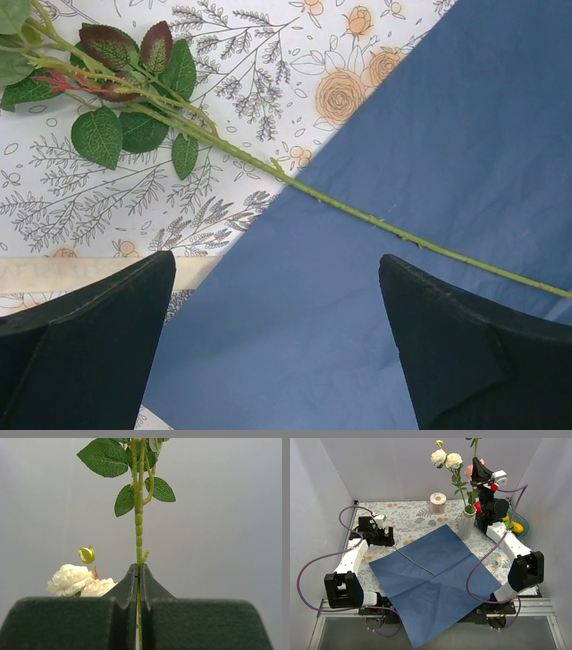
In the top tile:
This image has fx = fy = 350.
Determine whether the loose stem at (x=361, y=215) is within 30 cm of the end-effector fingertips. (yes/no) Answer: yes
